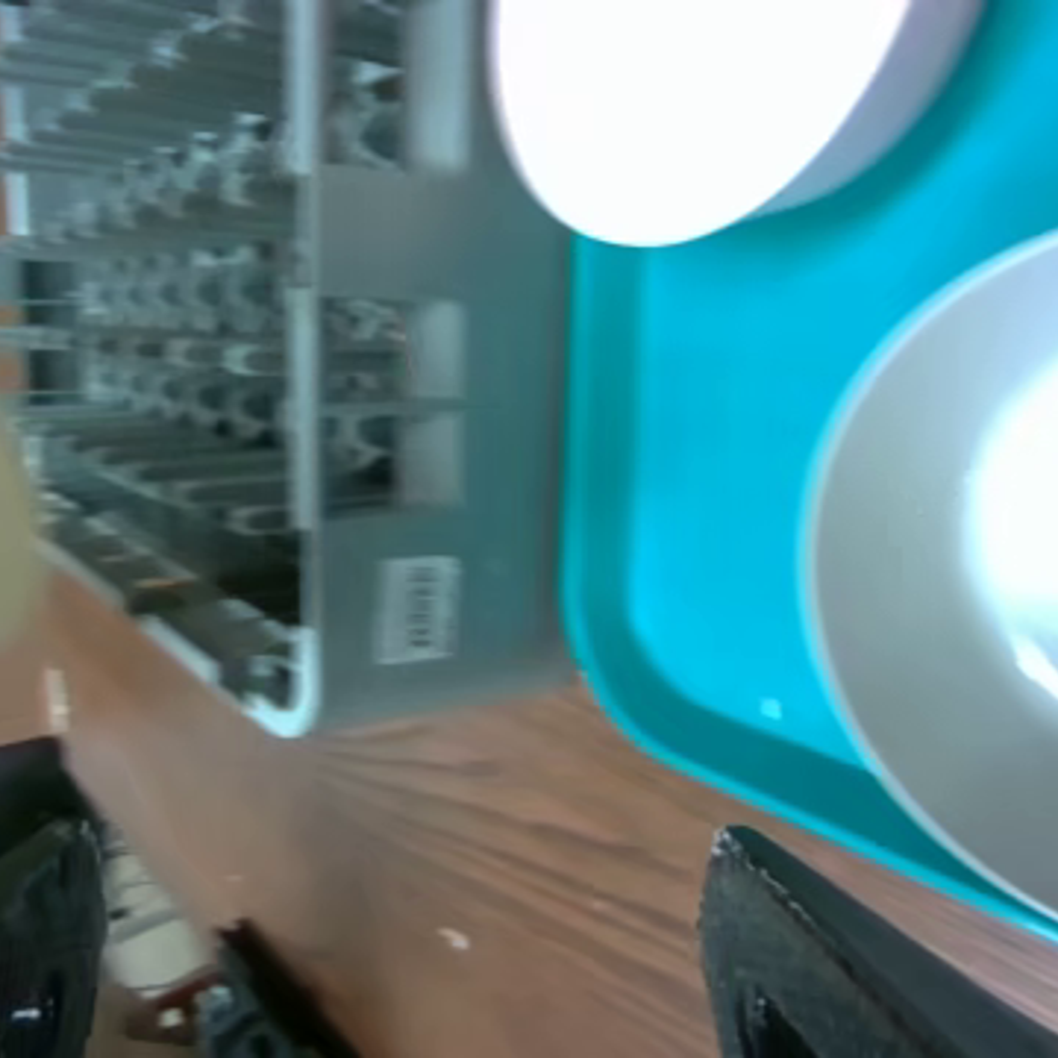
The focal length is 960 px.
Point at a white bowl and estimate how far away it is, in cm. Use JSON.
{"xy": [695, 113], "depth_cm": 22.4}
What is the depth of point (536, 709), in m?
0.355
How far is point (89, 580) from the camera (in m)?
0.455
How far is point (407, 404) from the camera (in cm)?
28.1
